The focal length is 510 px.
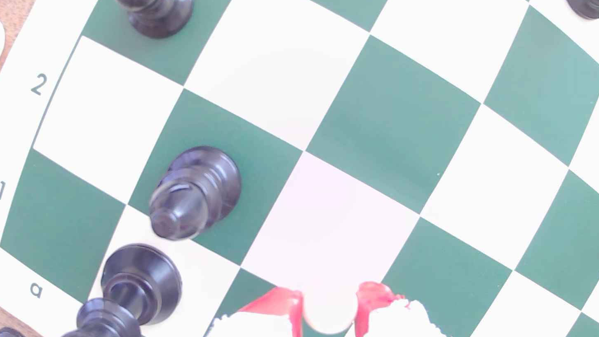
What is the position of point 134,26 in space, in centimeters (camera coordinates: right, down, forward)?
(-4.4, -3.8, 12.4)

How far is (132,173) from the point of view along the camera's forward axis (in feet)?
0.435

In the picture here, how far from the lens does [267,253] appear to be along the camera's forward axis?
0.448ft

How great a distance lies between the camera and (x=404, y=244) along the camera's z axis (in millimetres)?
137

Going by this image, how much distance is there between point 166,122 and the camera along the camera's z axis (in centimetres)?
13.1

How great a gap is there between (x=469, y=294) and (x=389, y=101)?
0.062 m

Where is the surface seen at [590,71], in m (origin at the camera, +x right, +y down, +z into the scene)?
(0.090, -0.032, 0.131)

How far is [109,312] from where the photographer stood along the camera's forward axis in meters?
0.102

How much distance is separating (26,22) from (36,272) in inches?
3.04

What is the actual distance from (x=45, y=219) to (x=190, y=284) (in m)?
0.049

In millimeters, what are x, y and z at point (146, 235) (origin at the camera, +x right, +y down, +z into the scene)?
(-42, 18, 135)

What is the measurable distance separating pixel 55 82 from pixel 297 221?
8.0cm

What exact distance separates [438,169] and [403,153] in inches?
0.43

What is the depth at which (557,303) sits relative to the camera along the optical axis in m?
0.142

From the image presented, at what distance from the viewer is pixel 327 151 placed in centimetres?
13.3

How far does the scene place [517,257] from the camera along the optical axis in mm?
139

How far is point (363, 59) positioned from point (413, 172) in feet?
0.109

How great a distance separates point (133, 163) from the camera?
132 mm
